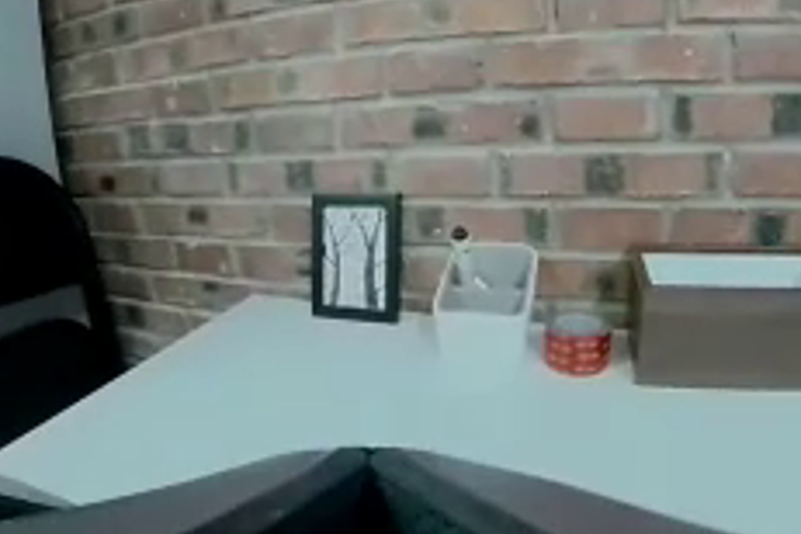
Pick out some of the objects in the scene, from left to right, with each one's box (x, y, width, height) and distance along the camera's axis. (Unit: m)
black picture frame: [312, 194, 90, 128], 0.615 m
white pen holder: [433, 243, 104, 142], 0.526 m

